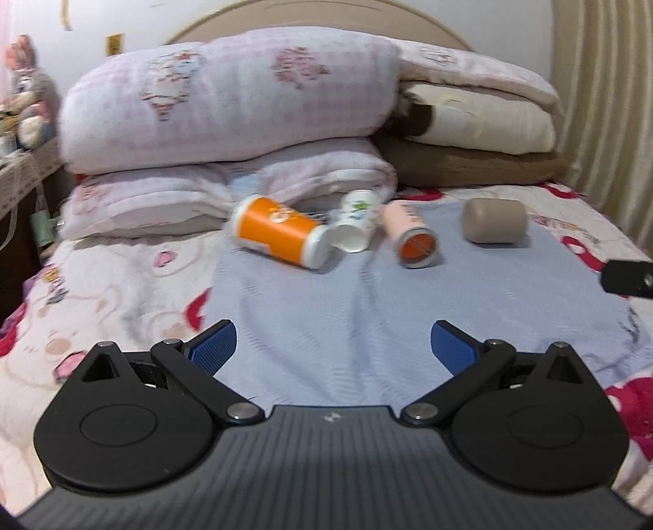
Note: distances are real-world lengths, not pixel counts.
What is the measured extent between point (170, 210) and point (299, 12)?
0.773m

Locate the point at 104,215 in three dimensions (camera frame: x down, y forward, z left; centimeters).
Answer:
(-6.5, 41.5, 38.8)

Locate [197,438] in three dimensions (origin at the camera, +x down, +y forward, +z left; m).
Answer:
(0.037, 0.049, 0.027)

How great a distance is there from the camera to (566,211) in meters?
0.642

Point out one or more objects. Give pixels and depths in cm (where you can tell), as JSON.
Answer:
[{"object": "light blue cloth", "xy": [327, 310], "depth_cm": 35.4}, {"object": "plush toy", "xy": [29, 90]}, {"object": "orange cup", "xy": [278, 232], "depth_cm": 40.3}, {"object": "taupe cup", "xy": [494, 222], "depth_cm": 43.9}]

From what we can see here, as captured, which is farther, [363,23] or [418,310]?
[363,23]

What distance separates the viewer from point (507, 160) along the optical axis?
2.276ft

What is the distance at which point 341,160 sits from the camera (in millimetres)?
510

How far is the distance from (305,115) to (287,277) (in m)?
0.256

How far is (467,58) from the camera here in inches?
22.77

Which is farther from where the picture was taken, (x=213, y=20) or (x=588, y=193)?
(x=588, y=193)

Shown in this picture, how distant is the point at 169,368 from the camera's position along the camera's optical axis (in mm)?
74

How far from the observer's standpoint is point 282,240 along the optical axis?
0.402m

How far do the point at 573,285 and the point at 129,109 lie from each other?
0.760m

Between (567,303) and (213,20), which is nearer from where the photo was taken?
(567,303)

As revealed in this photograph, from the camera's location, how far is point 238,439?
0.167ft

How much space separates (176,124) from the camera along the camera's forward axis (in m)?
0.394

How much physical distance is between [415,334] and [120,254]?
1.539 ft
